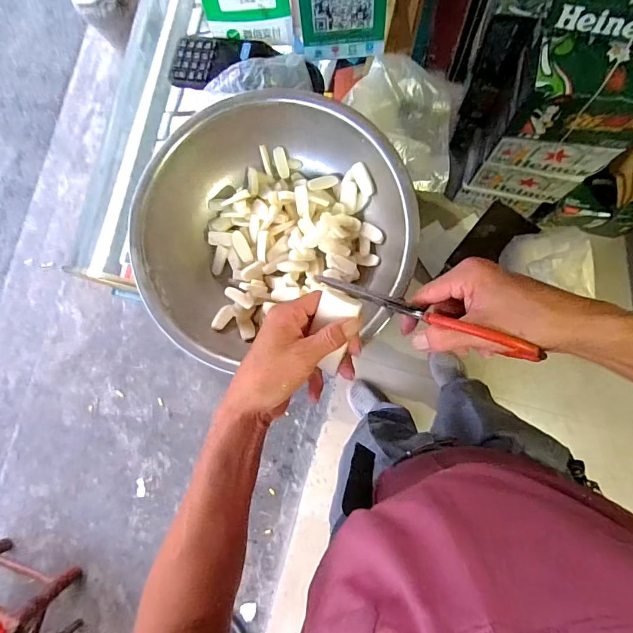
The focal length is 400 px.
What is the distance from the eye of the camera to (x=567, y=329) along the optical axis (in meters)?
0.304

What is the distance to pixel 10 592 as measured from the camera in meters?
2.063

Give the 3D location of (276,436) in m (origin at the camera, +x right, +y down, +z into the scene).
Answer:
(-0.172, 0.519, 1.751)

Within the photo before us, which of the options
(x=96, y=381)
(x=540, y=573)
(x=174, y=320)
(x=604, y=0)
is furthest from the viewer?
(x=96, y=381)

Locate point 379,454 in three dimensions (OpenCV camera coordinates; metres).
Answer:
(0.093, 0.203, 0.594)

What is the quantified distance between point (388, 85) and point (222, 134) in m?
0.238

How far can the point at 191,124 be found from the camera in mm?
509

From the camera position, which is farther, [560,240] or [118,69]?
[118,69]

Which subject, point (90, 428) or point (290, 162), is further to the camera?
point (90, 428)

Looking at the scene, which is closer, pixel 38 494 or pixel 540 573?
pixel 540 573

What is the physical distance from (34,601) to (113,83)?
261.6 centimetres

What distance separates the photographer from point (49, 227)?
2.354 metres

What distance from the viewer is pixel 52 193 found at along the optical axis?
7.771 feet

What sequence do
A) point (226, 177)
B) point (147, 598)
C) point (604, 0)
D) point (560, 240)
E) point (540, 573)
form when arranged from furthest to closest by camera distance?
point (560, 240), point (604, 0), point (226, 177), point (147, 598), point (540, 573)

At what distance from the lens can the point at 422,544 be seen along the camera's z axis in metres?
0.292

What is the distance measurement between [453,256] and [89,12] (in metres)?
2.153

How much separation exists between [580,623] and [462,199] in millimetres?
1521

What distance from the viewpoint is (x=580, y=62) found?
86.9 centimetres

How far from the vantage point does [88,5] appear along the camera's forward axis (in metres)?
1.946

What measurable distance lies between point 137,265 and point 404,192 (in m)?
0.329

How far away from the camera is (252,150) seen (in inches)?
22.23

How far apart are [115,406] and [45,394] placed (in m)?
0.394

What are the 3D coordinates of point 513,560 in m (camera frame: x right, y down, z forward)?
(0.127, 0.157, 0.261)
